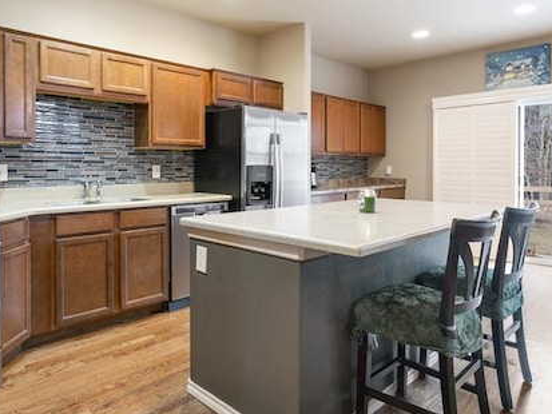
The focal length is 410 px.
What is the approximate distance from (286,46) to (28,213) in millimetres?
3253

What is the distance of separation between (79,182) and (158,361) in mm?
1698

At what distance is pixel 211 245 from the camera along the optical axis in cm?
200

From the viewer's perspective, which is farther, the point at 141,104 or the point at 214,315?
the point at 141,104

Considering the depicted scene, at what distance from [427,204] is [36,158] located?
2990 millimetres

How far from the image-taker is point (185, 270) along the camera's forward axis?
3.48 meters

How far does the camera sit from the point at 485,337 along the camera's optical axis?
245 centimetres

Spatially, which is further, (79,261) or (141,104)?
(141,104)

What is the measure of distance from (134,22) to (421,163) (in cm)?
445

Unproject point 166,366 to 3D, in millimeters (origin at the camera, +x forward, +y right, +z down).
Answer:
(2509, -671, 962)

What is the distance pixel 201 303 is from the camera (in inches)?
83.0

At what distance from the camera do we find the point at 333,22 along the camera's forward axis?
4.35 metres

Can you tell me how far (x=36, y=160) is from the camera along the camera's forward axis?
10.2ft

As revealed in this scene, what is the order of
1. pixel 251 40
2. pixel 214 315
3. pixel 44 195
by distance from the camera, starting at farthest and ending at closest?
pixel 251 40, pixel 44 195, pixel 214 315

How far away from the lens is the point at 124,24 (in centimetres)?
356

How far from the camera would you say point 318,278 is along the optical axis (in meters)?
1.74

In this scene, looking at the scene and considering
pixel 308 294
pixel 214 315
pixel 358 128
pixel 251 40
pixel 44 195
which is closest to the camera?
pixel 308 294

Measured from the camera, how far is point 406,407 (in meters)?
1.80

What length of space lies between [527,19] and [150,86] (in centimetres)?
396

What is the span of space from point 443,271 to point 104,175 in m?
2.78

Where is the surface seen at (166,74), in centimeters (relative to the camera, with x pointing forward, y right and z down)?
(357, -100, -121)

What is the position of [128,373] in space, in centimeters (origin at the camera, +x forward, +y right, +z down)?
(241, -87, 97)

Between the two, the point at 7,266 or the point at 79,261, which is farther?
the point at 79,261
